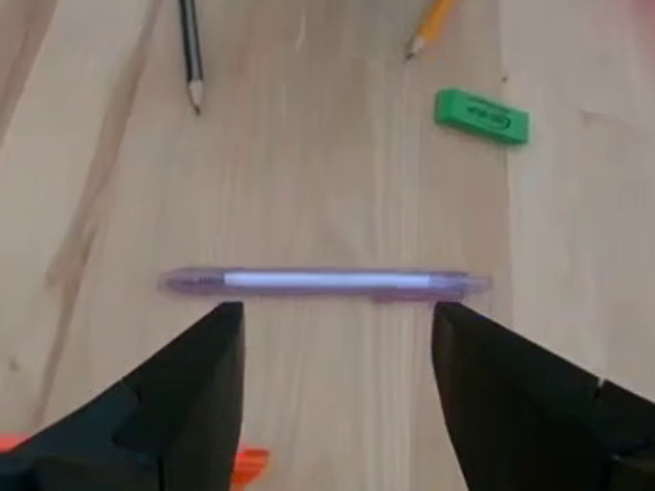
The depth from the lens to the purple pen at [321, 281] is 10.3 in.
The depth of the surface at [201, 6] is 12.0 in.
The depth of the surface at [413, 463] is 9.8 in.
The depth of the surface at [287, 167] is 11.1 in.
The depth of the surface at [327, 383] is 9.8 in.
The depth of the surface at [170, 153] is 10.5 in.
